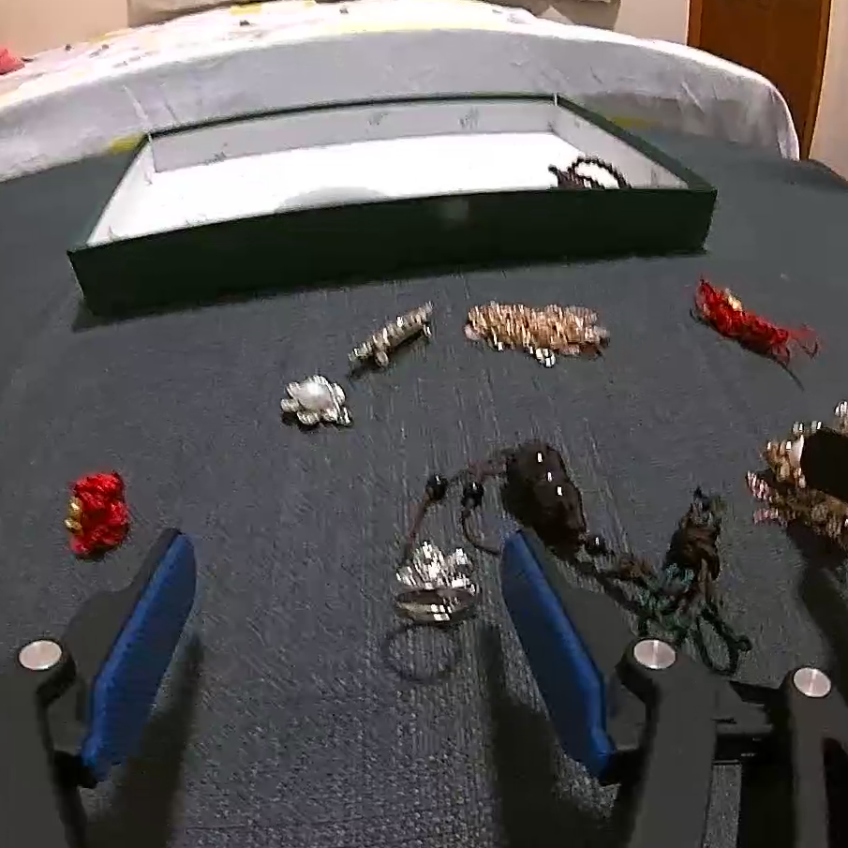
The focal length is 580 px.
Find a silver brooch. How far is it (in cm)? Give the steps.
Position in the image: (317, 402)
Edges: (281, 403), (343, 399)
Size in pixels = sqrt((343 - 281)**2 + (403 - 399)**2) = 62 px
Physical size ~ 2.1 cm
Depth = focal length * physical size / size in pixels = 580 * 2.1 / 62 = 19.6 cm
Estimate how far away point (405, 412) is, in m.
0.189
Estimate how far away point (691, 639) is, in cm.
11.8
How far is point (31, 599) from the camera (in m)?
0.141
